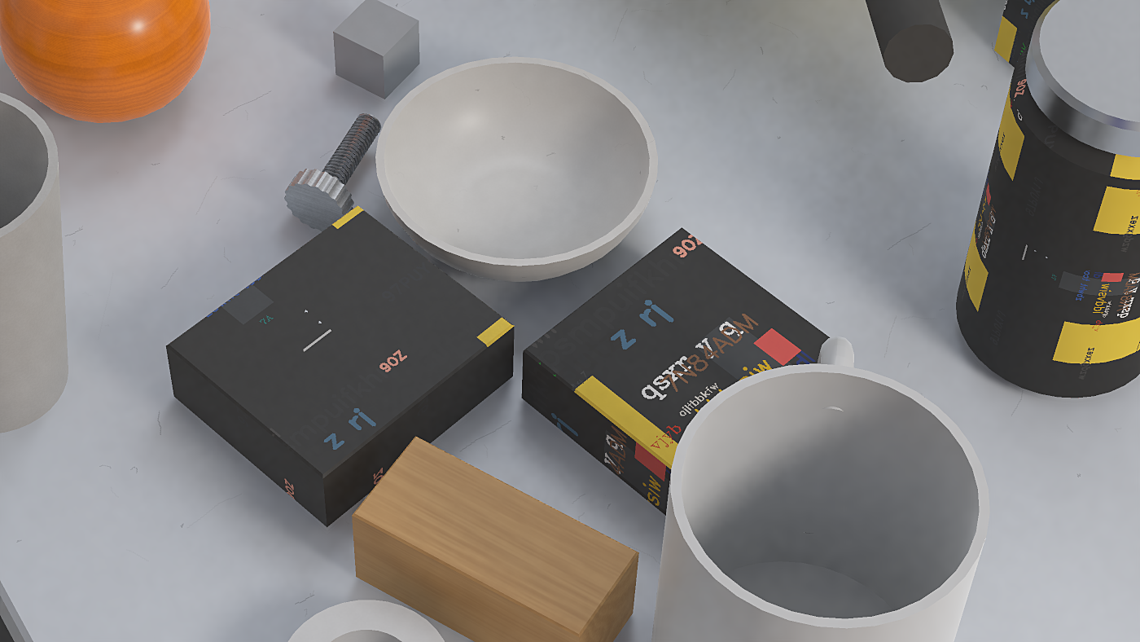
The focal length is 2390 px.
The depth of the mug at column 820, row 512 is 75 centimeters.
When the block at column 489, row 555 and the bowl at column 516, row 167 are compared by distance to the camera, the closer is the block.
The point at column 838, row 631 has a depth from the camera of 64 centimeters.
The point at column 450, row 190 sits 87 centimeters from the camera.
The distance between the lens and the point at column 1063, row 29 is 74 centimeters.
